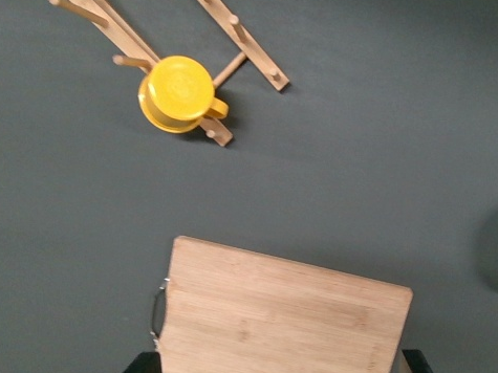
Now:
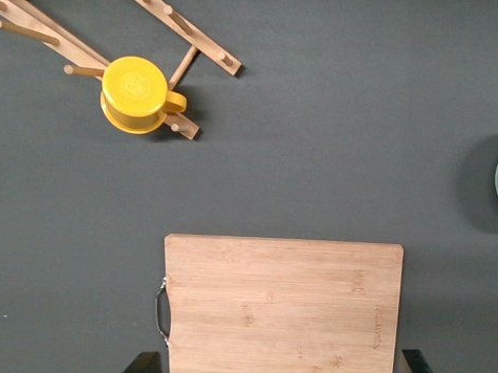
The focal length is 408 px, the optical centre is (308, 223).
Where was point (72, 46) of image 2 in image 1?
[121, 31]
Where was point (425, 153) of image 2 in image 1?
[452, 204]
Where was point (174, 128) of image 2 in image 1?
[210, 134]
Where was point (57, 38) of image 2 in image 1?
[106, 19]
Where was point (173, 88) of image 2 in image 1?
[215, 92]
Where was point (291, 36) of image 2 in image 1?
[344, 62]
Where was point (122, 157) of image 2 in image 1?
[146, 149]
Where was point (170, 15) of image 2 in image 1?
[233, 24]
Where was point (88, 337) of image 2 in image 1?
[75, 324]
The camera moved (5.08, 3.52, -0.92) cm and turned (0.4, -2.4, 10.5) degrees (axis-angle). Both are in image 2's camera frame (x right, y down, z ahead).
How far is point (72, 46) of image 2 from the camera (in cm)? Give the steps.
Match in image 1: (121, 31)
Lens distortion: small
Without the rotation = (121, 31) rotated by (-0.4, 2.4, -10.5) degrees = (111, 73)
Disparity in x = 111 - 72 = 39 px
Pixels from centre = 111 - 308 = -197 px
Depth = (focal length * move right - pixels from centre * move ahead) / disparity = (408 * 5.08 - (-197) * (-0.92)) / 39 = (2072.64 - 181.24) / 39 = 1891.4 / 39 = 48.5 cm
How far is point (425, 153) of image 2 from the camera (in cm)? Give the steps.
Match in image 1: (452, 204)
Lens distortion: small
Without the rotation = (452, 204) rotated by (-0.4, 2.4, -10.5) degrees = (466, 179)
Disparity in x = 466 - 425 = 41 px
Pixels from centre = 466 - 308 = 158 px
Depth = (focal length * move right - pixels from centre * move ahead) / disparity = (408 * 5.08 - 158 * (-0.92)) / 41 = (2072.64 - (-145.36)) / 41 = 2218 / 41 = 54.1 cm
